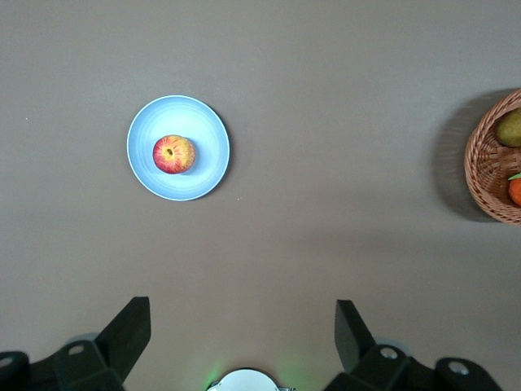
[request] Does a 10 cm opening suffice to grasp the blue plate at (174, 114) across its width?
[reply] No.
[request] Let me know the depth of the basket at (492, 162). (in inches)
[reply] Approximately 22.9 in.
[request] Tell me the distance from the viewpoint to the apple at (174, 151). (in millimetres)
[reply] It's about 565 mm away.
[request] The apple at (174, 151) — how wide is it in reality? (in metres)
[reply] Approximately 0.074 m.
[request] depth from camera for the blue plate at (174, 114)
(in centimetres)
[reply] Somewhere near 60.8 cm.
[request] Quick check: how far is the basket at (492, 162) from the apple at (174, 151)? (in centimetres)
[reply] Just about 58.6 cm.
